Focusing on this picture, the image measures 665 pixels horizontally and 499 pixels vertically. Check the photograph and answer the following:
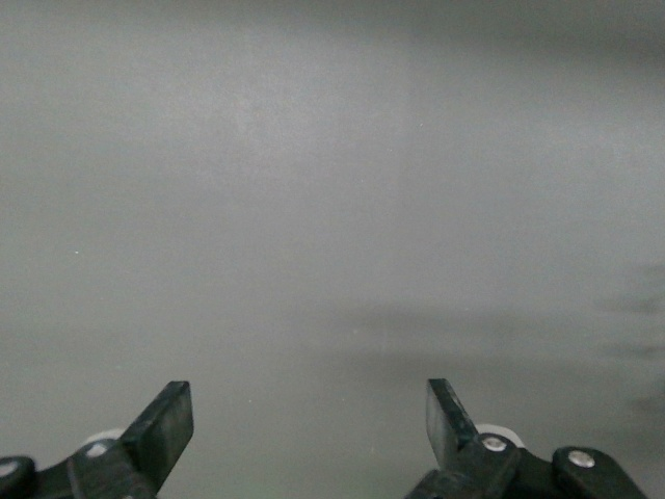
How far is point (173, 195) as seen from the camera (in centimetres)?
53.5

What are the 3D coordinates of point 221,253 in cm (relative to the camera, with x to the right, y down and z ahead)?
(-15.4, -0.1, 54.5)

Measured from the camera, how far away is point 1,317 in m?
0.556

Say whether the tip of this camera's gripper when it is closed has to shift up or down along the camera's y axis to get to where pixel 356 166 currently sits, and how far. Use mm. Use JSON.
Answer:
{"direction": "up", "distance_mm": 177}

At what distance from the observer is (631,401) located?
1.883ft

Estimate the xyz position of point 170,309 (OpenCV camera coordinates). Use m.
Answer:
(-0.228, 0.076, 0.555)

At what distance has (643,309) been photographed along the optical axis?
557 millimetres

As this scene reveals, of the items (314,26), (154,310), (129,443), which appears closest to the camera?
(129,443)

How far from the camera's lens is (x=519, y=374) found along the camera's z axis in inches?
22.36

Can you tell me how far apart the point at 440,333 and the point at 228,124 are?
401 mm

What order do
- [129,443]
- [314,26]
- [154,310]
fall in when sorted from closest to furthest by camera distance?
[129,443] → [314,26] → [154,310]

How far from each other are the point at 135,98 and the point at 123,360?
14.06 inches

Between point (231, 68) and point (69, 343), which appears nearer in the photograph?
point (231, 68)

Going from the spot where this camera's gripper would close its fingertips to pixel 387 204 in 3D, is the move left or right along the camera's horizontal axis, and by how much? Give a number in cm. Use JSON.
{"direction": "right", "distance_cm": 7.9}

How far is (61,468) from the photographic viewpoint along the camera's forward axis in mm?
106

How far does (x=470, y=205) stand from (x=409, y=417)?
310mm

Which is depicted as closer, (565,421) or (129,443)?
(129,443)

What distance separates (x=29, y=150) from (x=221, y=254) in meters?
0.286

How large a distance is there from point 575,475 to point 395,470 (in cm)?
56.4

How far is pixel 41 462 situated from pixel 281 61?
65.7 cm

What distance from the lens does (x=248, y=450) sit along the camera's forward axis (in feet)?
1.908

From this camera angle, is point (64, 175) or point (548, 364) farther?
point (548, 364)

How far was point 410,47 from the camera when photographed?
0.511m

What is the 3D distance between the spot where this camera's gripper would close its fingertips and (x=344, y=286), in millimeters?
387

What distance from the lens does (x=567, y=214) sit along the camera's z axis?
21.23 inches

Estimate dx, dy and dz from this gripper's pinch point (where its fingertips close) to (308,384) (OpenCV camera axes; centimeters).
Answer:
(-2.9, 12.2, 40.4)

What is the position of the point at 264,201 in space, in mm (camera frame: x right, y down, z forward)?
(-95, -70, 536)
